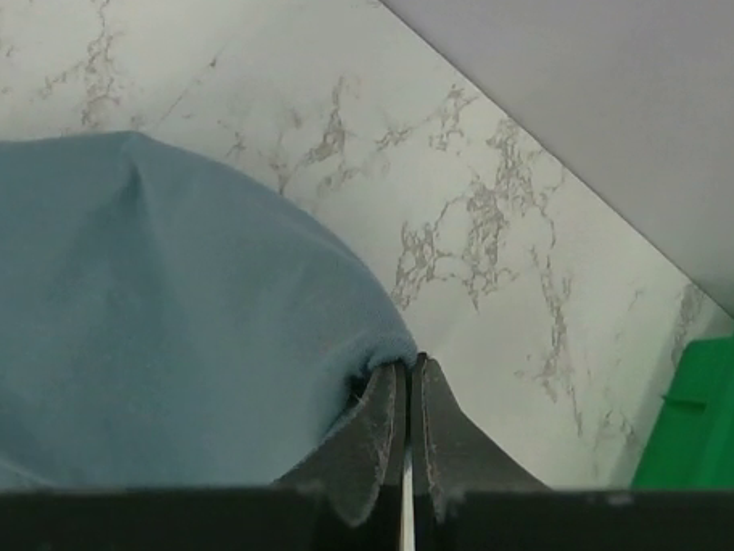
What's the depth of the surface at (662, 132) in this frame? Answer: Roughly 314 millimeters.
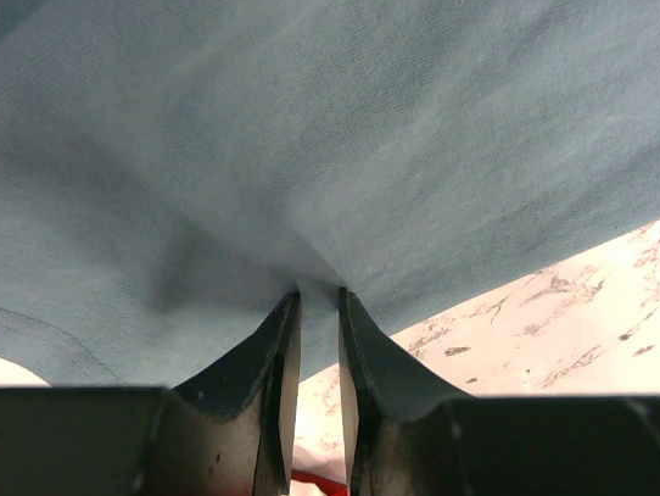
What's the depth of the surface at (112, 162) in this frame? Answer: Roughly 104 millimeters.
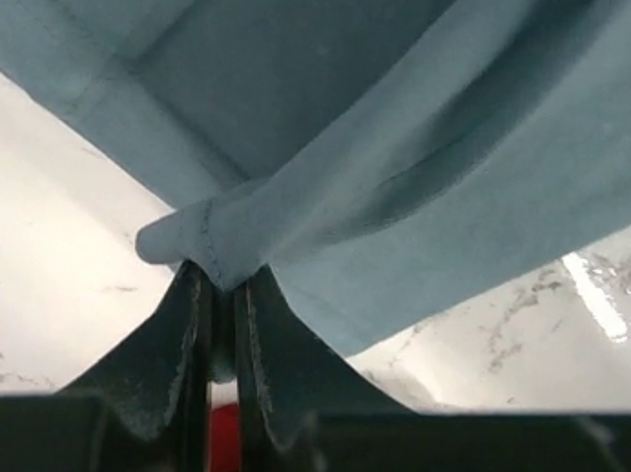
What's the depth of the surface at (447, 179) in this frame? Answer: Roughly 188 millimeters.
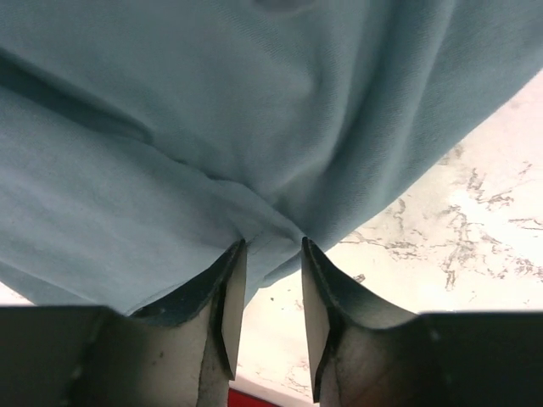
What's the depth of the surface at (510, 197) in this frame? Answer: Roughly 159 millimeters.
